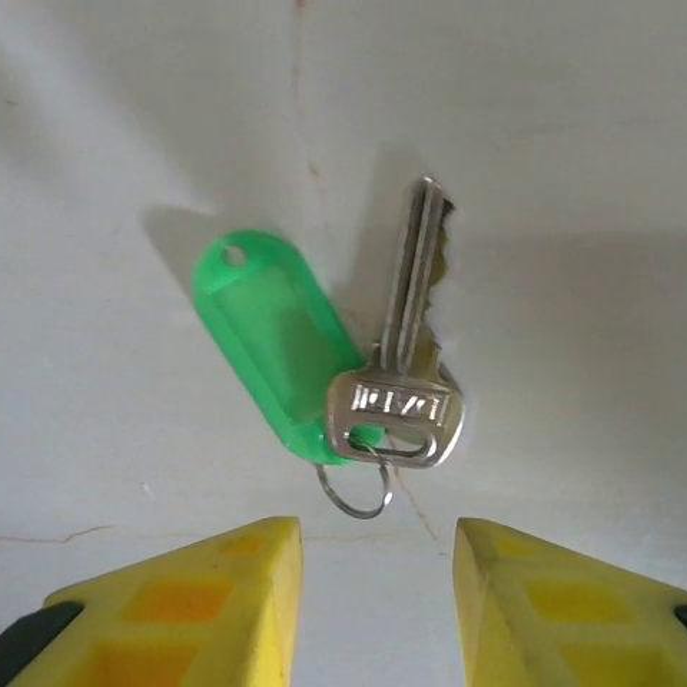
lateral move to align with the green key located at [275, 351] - 1.9 centimeters to the left.
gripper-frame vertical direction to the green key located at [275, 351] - Up.
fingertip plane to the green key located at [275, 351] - 2.0 centimeters.
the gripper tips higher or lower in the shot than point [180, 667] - Higher.
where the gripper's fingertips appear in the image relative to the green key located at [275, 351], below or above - Below.
